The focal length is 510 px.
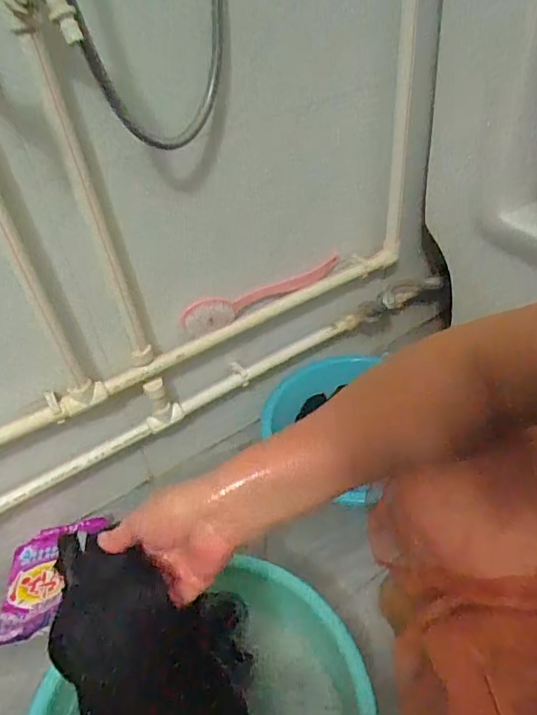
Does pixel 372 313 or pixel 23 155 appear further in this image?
pixel 372 313

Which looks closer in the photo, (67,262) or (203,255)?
(67,262)

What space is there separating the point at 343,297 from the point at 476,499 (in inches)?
24.93

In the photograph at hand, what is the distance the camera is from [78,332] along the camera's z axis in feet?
2.39

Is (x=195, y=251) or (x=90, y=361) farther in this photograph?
(x=195, y=251)

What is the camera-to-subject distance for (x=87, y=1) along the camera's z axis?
55.2cm

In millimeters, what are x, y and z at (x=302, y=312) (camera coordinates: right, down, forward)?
(64, -85, 958)

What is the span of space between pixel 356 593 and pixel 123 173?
70.0 cm

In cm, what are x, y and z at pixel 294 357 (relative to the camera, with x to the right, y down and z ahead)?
(5.1, -0.1, 100.2)

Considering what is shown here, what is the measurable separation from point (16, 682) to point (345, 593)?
509 millimetres

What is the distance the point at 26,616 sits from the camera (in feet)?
2.57

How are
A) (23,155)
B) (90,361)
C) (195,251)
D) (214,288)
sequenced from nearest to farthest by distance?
(23,155) → (90,361) → (195,251) → (214,288)

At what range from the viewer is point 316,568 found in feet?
2.59

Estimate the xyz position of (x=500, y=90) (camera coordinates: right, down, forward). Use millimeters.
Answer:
(399, -460, 873)

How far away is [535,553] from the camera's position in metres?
0.38

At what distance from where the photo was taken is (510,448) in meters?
0.38

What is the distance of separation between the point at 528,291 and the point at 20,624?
98.3 centimetres

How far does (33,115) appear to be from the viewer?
55.4cm

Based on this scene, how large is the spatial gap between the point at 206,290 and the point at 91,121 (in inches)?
16.58

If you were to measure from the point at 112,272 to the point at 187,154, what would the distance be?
18.8cm

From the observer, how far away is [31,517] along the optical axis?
35.44 inches

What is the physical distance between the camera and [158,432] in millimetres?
867

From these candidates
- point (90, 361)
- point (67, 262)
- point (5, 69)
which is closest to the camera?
point (5, 69)
